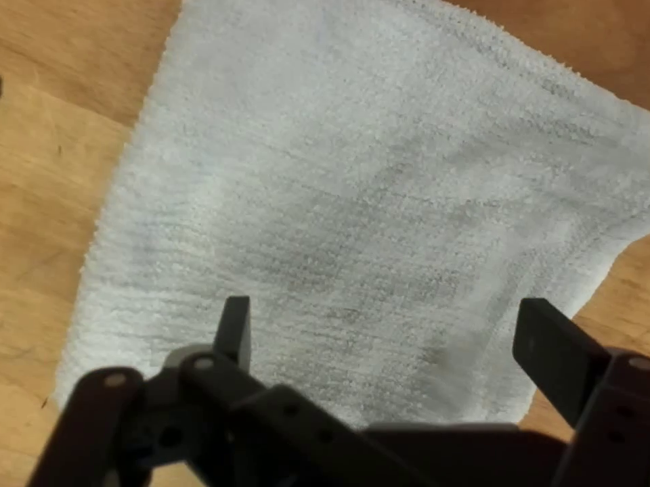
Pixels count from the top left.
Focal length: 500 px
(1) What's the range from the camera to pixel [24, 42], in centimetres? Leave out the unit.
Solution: 17.3
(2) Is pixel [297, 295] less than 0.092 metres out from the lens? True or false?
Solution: False.
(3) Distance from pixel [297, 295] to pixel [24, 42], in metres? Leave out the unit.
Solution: 0.139
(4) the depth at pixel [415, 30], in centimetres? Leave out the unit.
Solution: 18.9
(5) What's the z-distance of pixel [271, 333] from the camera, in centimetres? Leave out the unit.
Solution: 21.3
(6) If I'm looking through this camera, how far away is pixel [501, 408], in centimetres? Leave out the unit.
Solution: 22.8
